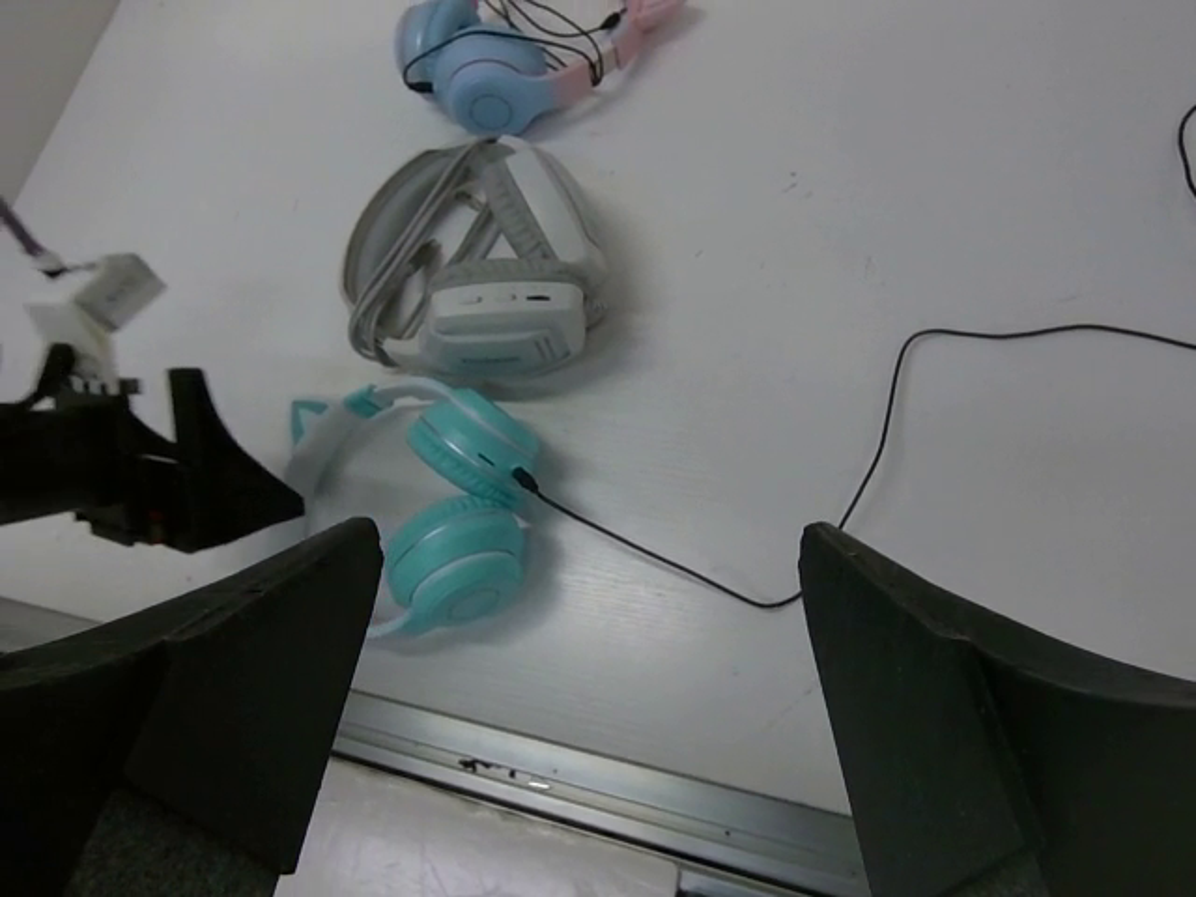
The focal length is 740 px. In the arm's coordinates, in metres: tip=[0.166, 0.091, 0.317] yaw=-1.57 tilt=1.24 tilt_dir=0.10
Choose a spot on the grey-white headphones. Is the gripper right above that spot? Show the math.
Grey-white headphones: pixel (488, 316)
Going straight down, the gripper lands at: (752, 651)
Offset right in the image ~ -0.139 m
Offset up in the image ~ 0.193 m
Image right, in the arm's axes = (cos(yaw), sin(yaw)) = (cos(-1.57), sin(-1.57)) = (0.001, -1.000)
Image up, in the arm's axes = (-sin(yaw), cos(yaw)) = (1.000, 0.001)
Move = offset right * image right + offset up * image up = -0.139 * (0.001, -1.000) + 0.193 * (1.000, 0.001) = (0.193, 0.139) m
New position = tip + move = (0.166, 0.091) + (0.193, 0.139) = (0.359, 0.230) m
Distance to move = sqrt(0.193**2 + 0.139**2) = 0.238 m
Lined up (within 0.02 m)? 0.238 >= 0.02, so no
